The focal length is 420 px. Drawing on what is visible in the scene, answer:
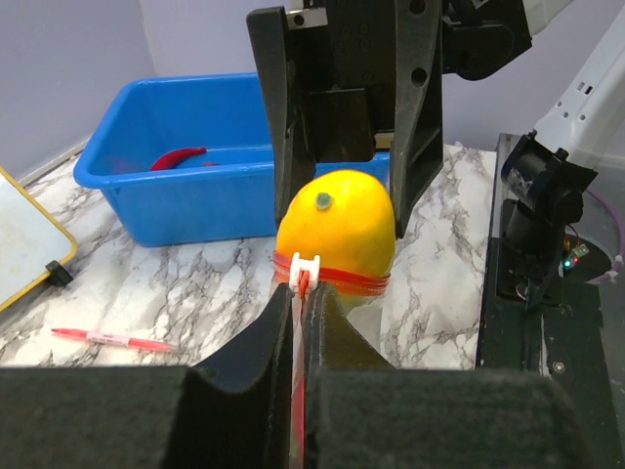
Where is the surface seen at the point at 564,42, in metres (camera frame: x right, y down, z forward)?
(0.397, -0.302, 0.650)

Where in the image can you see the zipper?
(338, 280)

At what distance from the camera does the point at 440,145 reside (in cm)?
25.0

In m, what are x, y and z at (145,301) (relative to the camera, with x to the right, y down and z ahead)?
(-0.193, 0.078, 0.496)

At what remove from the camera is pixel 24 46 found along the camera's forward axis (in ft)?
2.238

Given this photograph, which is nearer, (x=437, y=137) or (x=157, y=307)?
(x=437, y=137)

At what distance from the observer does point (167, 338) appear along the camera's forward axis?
45.5 cm

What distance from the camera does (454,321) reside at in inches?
18.16

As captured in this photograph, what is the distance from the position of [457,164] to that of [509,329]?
0.348m

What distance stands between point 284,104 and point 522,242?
40.1 cm

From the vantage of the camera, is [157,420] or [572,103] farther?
[572,103]

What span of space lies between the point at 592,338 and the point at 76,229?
2.168 feet

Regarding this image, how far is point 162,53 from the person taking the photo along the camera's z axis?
3.086 ft

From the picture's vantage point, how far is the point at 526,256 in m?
0.518

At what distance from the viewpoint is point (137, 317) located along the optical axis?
1.566 feet

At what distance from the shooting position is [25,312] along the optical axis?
48.7 centimetres

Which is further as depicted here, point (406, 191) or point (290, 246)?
point (406, 191)

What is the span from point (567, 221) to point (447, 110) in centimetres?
39.5
